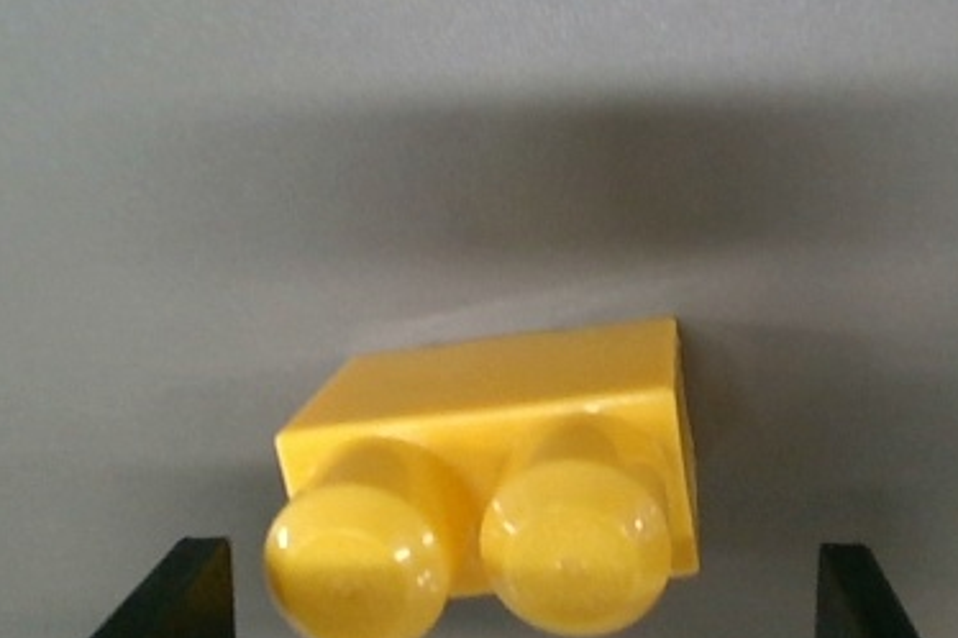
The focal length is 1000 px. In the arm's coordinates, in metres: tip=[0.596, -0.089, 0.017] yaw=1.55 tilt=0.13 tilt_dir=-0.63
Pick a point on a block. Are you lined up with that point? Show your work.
Block: pixel (513, 467)
Where the gripper would land: (529, 565)
Gap right in the image: about -0.001 m
Gap up in the image: about 0.021 m
Image right, in the arm's axes = (cos(yaw), sin(yaw)) = (cos(1.55), sin(1.55)) = (0.021, 1.000)
Image up, in the arm's axes = (-sin(yaw), cos(yaw)) = (-1.000, 0.021)
Move = gap right * image right + gap up * image up = -0.001 * (0.021, 1.000) + 0.021 * (-1.000, 0.021) = (-0.021, -0.001) m
Goal = tip + move = (0.596, -0.089) + (-0.021, -0.001) = (0.575, -0.090) m
Distance to move = sqrt((-0.021)^2 + (-0.001)^2) = 0.021 m
Lined up (within 0.02 m)? 0.021 >= 0.02, so no
